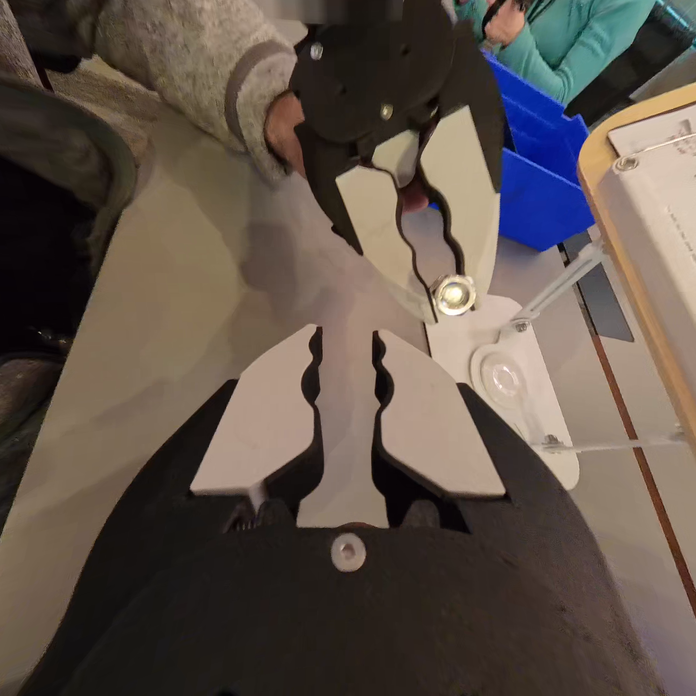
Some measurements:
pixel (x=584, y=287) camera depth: 0.479 m.
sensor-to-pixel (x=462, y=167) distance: 0.136 m.
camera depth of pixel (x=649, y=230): 0.169 m.
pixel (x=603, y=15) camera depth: 0.873 m.
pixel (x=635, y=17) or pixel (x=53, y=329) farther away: Pixel (x=635, y=17).
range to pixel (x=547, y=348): 0.382 m.
